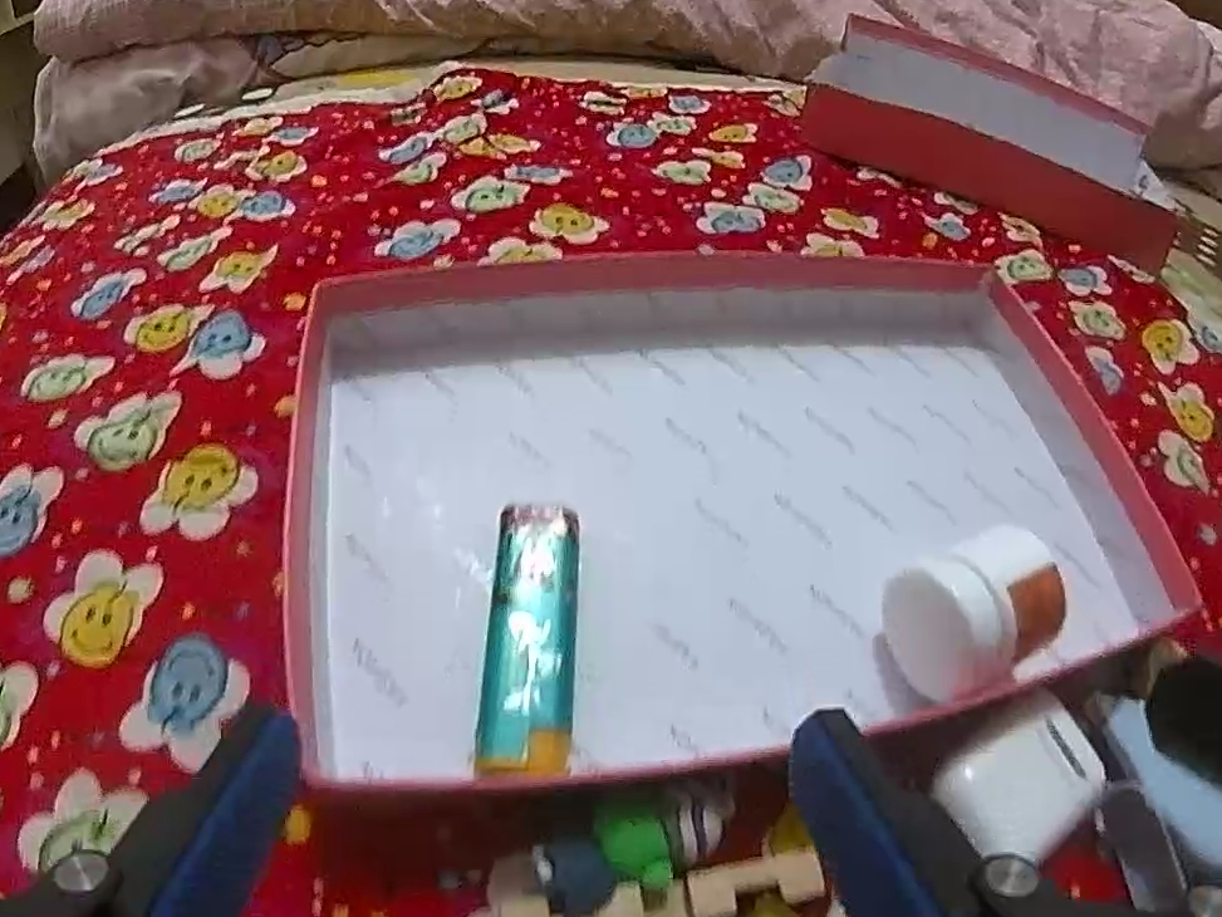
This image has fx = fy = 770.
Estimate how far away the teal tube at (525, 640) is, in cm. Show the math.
Real size ≈ 2.3 cm
Edge pixels: (487, 639), (576, 643)
Apparent size = √((576 - 487)² + (643 - 639)²) = 89 px
Distance = focal length · real size / apparent size = 770 · 2.3 / 89 = 19.9 cm
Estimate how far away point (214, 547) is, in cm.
22.5
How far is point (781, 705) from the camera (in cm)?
20.2
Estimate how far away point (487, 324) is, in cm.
27.3
